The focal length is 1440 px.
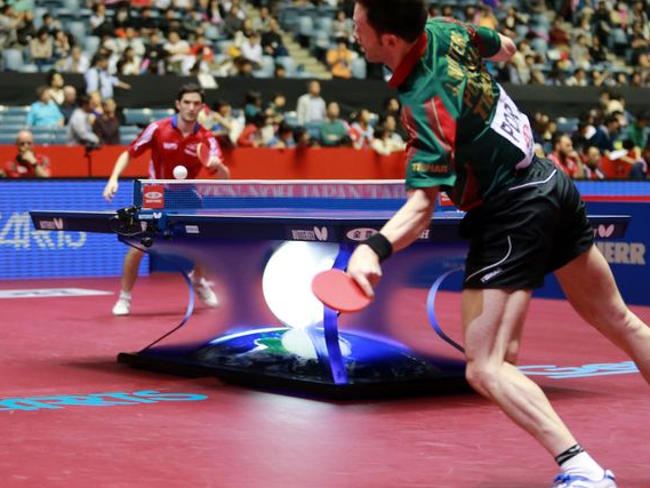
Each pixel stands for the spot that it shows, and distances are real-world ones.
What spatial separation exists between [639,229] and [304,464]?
28.6 feet

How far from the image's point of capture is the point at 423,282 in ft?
26.1

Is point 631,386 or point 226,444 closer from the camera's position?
point 226,444

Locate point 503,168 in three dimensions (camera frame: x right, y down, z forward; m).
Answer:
(0.62, -0.26, 4.98)

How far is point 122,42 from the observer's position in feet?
67.7

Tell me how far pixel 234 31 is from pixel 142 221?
48.1 feet

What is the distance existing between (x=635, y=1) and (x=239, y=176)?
565 inches

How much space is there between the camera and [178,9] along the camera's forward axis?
22627mm

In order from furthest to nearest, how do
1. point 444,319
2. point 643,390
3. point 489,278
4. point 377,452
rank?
point 444,319, point 643,390, point 377,452, point 489,278

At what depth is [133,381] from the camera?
8164 mm

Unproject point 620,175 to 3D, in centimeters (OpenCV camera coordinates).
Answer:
(413, -96, 2016)

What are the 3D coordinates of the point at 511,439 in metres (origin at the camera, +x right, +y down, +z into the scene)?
(0.81, 0.85, 6.30)

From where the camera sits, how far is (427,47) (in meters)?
4.89

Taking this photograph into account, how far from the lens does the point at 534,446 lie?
6.14 metres

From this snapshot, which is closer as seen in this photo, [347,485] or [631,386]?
[347,485]

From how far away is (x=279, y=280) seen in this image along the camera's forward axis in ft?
27.3

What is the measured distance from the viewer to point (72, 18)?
2137cm

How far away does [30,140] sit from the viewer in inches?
633

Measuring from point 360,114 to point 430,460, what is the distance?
14486 millimetres

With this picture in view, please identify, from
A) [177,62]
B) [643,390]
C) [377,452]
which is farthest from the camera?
[177,62]

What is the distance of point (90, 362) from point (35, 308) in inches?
143

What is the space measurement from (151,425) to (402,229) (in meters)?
2.48
